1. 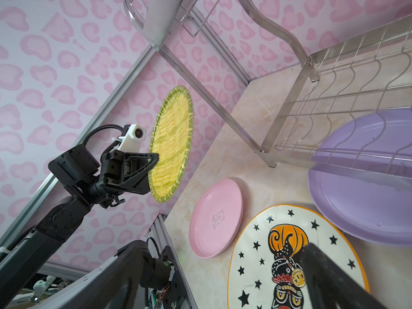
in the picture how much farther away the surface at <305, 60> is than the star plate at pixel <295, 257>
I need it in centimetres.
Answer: 15.7 cm
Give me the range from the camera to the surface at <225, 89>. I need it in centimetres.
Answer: 84.2 cm
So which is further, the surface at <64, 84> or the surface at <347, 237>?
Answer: The surface at <64, 84>
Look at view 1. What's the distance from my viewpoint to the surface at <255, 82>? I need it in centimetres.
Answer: 75.4 cm
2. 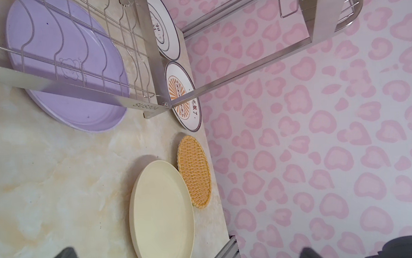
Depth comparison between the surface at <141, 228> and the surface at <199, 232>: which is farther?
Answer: The surface at <199, 232>
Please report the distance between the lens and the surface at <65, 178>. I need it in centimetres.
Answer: 27.7 cm
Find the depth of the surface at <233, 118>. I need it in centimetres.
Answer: 83.0 cm
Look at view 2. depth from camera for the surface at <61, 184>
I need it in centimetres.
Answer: 26.9 cm
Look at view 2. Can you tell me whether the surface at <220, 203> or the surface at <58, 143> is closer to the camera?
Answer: The surface at <58, 143>
